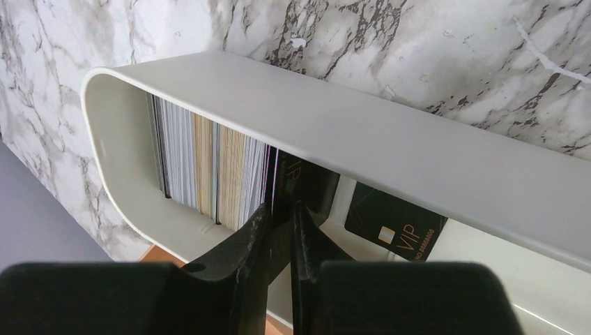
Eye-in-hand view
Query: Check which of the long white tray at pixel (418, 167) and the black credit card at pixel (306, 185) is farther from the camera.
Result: the black credit card
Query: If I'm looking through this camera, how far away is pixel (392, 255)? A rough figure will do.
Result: 193 mm
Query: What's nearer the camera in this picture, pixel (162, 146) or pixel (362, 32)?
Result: pixel (362, 32)
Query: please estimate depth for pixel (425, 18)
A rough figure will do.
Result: 134 mm
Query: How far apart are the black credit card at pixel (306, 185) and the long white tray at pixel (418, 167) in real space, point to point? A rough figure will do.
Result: 64 mm
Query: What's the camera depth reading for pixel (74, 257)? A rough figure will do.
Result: 489 mm
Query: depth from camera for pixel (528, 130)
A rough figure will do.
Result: 134 mm
